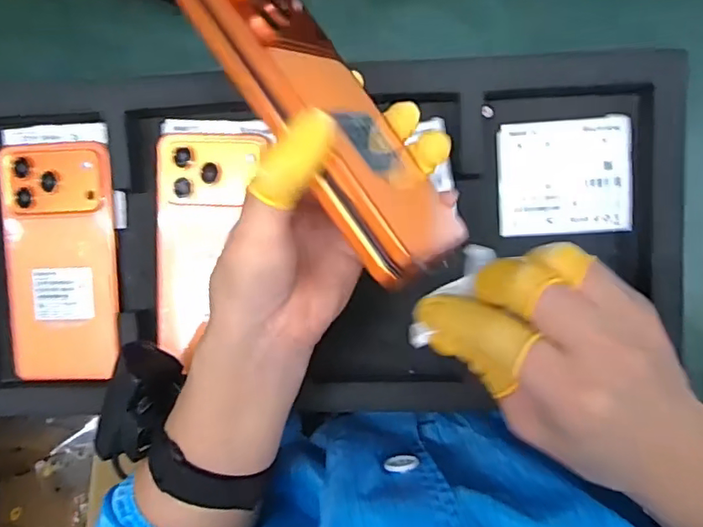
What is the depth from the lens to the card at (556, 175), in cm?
36.5
